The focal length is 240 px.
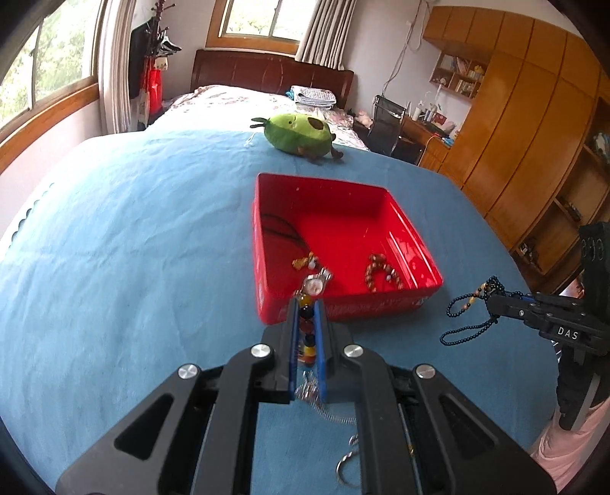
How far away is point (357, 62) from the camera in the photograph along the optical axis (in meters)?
2.075

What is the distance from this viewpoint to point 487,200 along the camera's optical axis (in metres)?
1.456

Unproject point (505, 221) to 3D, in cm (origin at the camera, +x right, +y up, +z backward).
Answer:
(152.6, 22.0, -129.9)

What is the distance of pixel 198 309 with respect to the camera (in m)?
0.254

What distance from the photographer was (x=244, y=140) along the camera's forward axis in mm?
579

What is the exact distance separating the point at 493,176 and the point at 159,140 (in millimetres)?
2122

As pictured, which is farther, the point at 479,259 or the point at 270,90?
the point at 270,90

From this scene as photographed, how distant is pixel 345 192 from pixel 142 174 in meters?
0.430

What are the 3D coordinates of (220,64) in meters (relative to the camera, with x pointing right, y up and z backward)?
(-0.926, 2.005, -1.807)

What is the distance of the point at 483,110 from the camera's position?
1.302 metres

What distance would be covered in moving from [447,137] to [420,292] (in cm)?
269.2

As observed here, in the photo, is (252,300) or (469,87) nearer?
(252,300)

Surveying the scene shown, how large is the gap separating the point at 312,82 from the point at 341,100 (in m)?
0.406

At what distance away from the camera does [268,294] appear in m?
0.222

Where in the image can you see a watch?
[315,284]

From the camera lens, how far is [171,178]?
404 mm

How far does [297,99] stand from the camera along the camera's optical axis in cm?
193.0

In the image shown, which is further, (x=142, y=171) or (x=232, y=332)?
(x=142, y=171)
